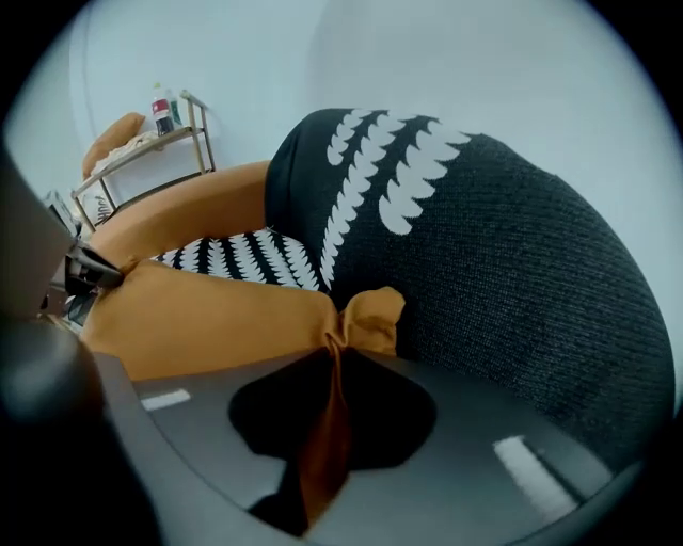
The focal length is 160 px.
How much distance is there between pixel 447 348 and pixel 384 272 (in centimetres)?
9.4

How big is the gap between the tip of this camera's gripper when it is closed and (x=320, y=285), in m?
0.189

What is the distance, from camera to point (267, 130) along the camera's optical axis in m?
0.607

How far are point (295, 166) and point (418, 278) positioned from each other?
0.327 m

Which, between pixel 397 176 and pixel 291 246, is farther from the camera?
pixel 291 246

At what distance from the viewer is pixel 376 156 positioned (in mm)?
152

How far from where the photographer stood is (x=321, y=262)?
0.278 metres

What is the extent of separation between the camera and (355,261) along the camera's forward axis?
7.79 inches

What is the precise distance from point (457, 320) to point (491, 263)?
0.052m

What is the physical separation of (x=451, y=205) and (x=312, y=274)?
255mm

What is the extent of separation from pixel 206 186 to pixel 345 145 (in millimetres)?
316

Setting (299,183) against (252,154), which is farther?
(252,154)

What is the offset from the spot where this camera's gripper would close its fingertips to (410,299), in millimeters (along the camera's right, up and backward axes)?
(73, 26, -38)

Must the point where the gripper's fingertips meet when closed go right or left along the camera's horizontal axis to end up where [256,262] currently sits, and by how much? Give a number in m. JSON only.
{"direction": "left", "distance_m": 0.179}

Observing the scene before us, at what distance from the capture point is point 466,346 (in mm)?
104

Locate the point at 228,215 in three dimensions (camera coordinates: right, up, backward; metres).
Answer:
(-0.265, 0.130, -0.329)

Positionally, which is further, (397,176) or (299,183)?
(299,183)

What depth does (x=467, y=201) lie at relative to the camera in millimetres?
95

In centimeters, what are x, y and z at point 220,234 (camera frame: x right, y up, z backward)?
(-30.1, 9.2, -34.5)

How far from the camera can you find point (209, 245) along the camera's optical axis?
1.034ft

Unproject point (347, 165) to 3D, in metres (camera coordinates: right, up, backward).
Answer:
(0.009, 0.134, -0.185)

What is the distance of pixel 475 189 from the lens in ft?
0.293

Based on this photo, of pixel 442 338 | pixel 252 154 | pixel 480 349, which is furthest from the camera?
pixel 252 154

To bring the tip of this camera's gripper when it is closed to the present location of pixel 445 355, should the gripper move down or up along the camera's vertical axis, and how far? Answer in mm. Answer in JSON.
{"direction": "down", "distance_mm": 23}

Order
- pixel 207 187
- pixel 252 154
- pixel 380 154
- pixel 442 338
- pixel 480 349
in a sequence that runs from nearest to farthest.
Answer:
pixel 480 349 < pixel 442 338 < pixel 380 154 < pixel 207 187 < pixel 252 154

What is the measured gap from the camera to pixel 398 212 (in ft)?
0.467
